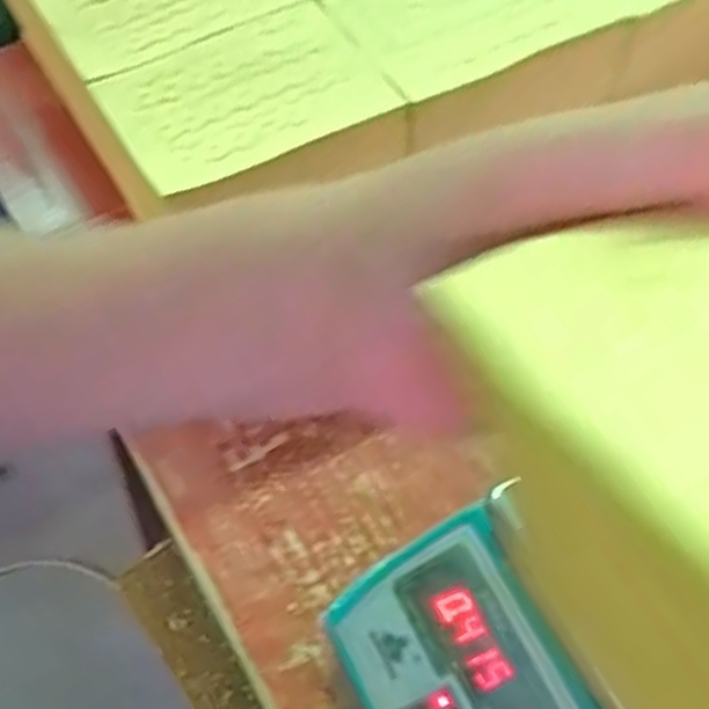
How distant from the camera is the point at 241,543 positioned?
526mm

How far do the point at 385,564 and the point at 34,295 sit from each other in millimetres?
259

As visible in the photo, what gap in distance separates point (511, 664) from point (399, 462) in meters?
0.168

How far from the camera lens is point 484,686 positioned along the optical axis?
42.6 cm

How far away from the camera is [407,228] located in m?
0.230

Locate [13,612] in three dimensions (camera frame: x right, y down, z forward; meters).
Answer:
(-0.506, 0.381, 1.256)

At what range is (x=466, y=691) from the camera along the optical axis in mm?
428

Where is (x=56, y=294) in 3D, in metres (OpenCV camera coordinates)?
(-0.089, -0.017, 0.265)

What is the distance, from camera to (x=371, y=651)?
45.0 cm

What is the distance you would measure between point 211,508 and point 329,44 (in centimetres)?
30.3

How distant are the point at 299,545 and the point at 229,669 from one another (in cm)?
53.4

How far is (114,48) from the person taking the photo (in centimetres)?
60.8

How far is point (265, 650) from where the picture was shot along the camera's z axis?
491 millimetres

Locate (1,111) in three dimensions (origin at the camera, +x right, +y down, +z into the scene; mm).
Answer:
(-292, -197, 752)

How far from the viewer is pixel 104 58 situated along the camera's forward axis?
594mm

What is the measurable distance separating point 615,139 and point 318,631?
35.8 centimetres

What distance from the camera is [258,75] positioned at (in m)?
0.600
